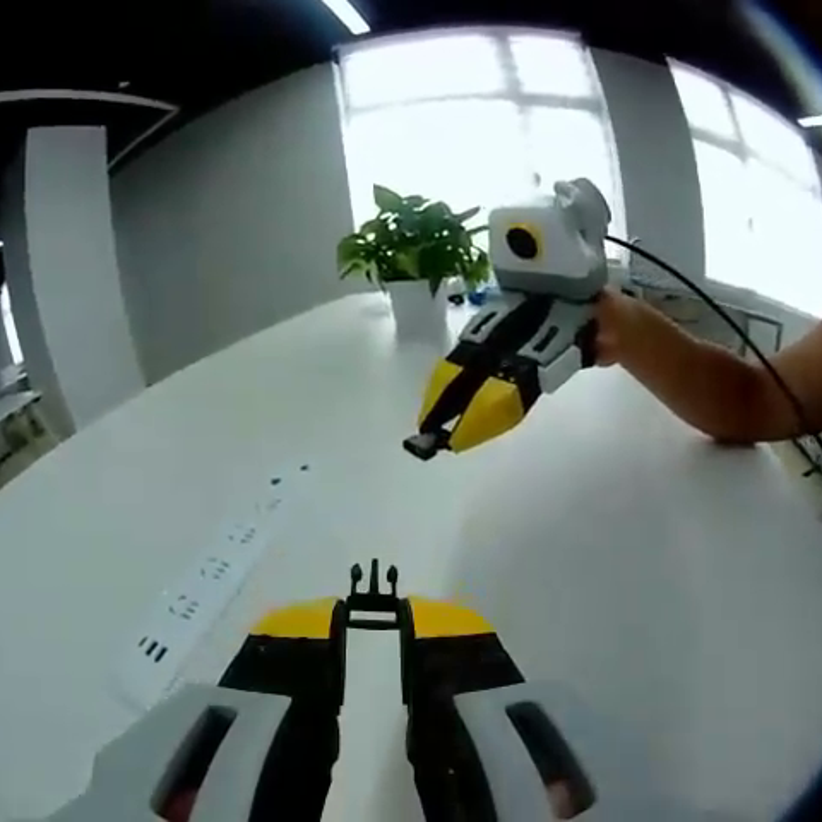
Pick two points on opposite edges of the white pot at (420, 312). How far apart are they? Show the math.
Physical size ≈ 12.8 cm
Edge pixels: (393, 311), (446, 311)
Size in the image = 446 - 393 = 53 px
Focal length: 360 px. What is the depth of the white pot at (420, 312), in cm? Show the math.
Depth = focal length · physical size / size in the image = 360 · 12.8 / 53 = 86.9 cm
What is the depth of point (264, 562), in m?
0.257
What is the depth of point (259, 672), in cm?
6.4
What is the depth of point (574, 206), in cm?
16.4
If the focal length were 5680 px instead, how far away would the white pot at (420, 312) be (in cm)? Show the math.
Depth = focal length · physical size / size in the image = 5680 · 12.8 / 53 = 1371.8 cm
